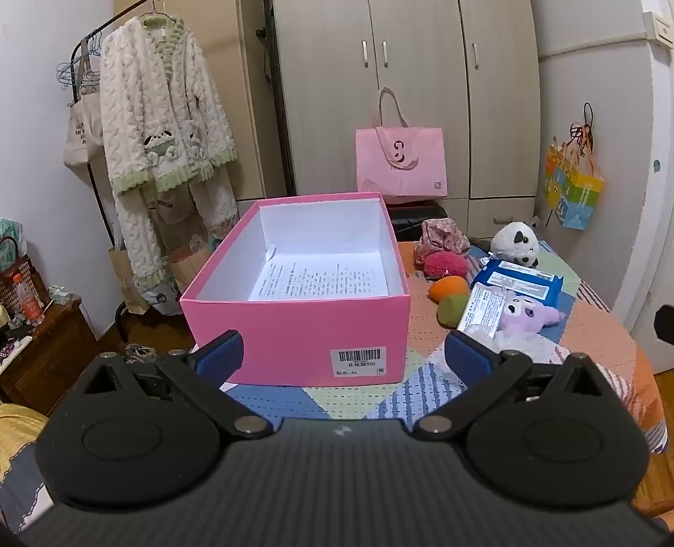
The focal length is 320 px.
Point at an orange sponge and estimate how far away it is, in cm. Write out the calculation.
Position in the image: (448, 288)
Endpoints: (428, 293), (467, 282)
Apparent size = √((467 - 428)² + (293 - 282)²) = 41 px
Physical size ≈ 5.3 cm
Distance from the camera = focal length × physical size / apparent size = 320 × 5.3 / 41 = 41.4 cm
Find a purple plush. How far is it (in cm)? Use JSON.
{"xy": [523, 311], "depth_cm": 31.4}
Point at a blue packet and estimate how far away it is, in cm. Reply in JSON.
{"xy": [519, 281], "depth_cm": 39.2}
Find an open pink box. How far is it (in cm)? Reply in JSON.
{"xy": [303, 333], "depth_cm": 26.1}
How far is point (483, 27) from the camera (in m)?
0.876
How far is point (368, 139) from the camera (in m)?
1.056
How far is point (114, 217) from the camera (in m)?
1.236
